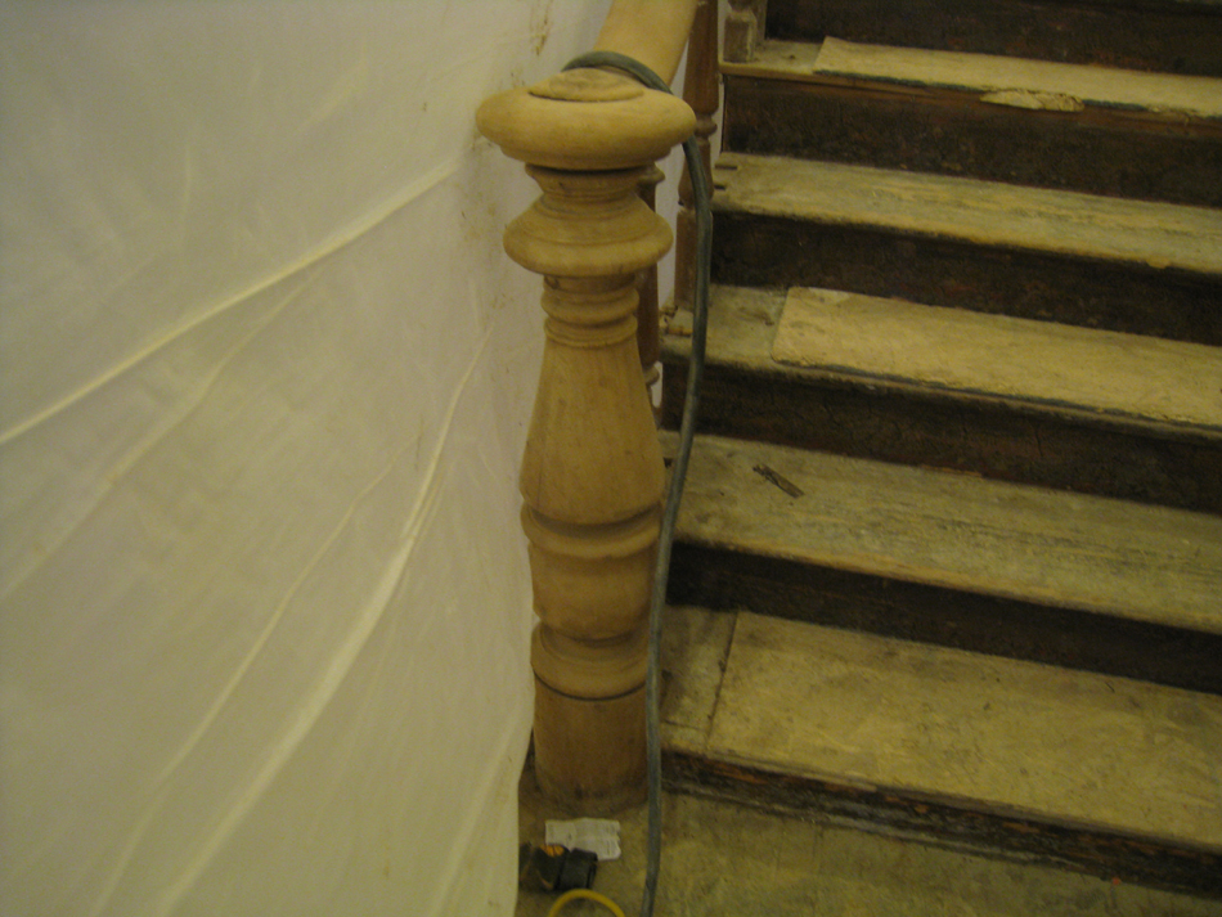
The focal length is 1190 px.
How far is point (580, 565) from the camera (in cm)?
165.9
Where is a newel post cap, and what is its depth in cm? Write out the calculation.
Position in the image: (587, 122)
Edge pixels: (476, 120), (695, 122)
Size in the image = √((695 − 476)² + (122 − 120)²) = 219 px
Physical size ≈ 25.0 cm
Distance from the camera = focal length × physical size / size in the image = 1190 × 25.0 / 219 = 135.8 cm
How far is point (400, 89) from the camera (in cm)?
133.2
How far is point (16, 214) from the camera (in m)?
0.927
